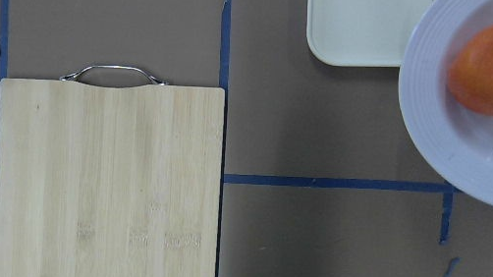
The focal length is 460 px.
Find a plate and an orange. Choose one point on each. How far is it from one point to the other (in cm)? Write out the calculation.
Plate: pixel (456, 138), depth: about 37.2 cm
Orange: pixel (473, 71), depth: about 35.1 cm
Gap in the image plane: about 5.1 cm
Depth gap = 37.2 - 35.1 = 2.1 cm
Total distance = sqrt(gap in the image plane^2 + depth gap^2) = sqrt(5.1^2 + 2.1^2) = 5.5 cm
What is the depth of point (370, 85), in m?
0.476
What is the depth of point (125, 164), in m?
0.486
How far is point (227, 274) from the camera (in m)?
0.496
